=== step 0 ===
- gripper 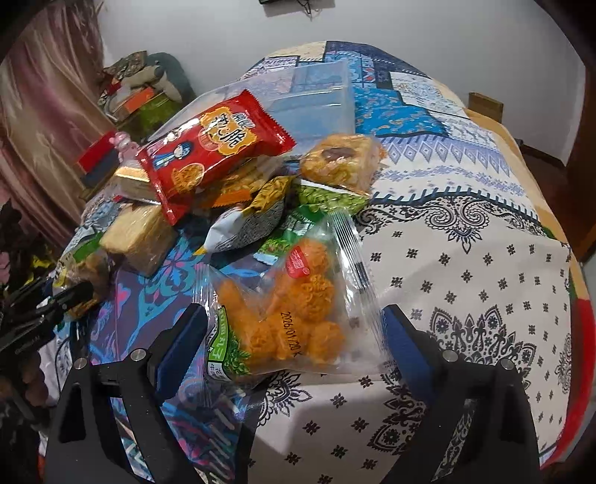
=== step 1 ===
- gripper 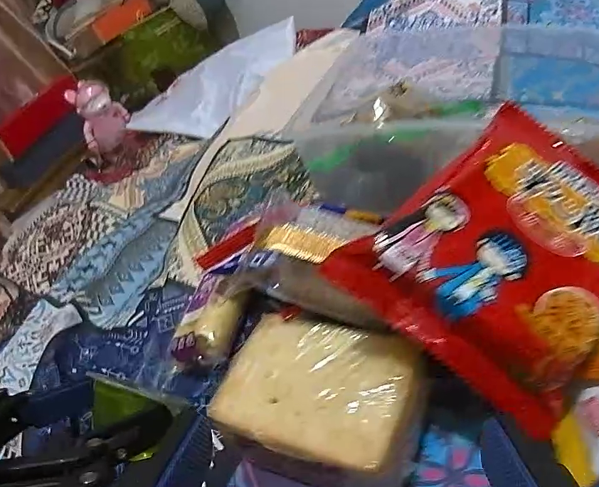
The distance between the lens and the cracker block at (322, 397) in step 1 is 0.150 m.
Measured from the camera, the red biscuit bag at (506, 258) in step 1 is 0.132 m away.
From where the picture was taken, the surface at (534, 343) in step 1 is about 0.116 m away.
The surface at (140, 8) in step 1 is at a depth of 1.382 m.
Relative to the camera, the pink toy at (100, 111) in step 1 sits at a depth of 0.963 m.
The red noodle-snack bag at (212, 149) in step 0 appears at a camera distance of 0.156 m.
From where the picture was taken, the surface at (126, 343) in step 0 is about 0.128 m away.
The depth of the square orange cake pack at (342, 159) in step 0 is 0.155 m.
